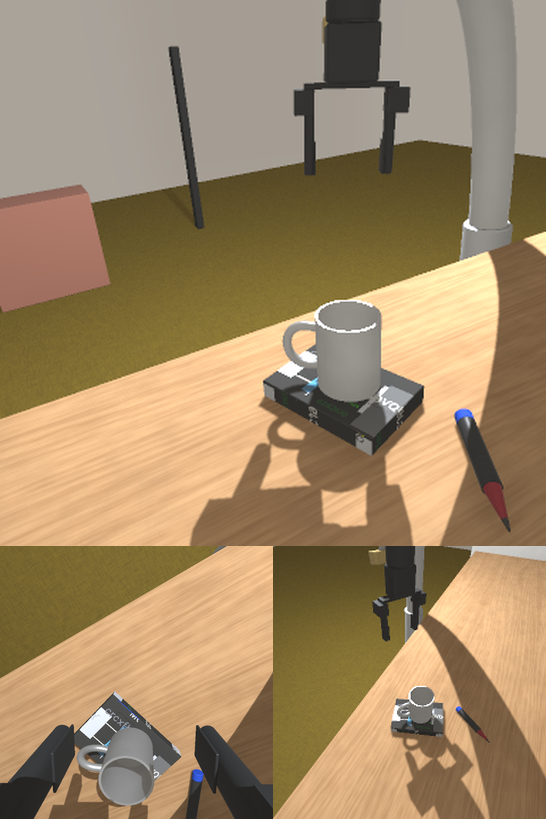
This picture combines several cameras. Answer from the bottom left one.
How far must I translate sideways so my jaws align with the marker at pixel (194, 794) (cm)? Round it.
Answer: right by 10 cm
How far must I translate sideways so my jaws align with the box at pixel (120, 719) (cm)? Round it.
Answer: left by 2 cm
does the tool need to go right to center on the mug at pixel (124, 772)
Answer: no
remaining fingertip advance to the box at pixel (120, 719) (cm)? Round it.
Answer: around 20 cm
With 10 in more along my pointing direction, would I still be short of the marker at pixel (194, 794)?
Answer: no
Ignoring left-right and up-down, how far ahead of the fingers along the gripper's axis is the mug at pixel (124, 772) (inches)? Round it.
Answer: around 7 in
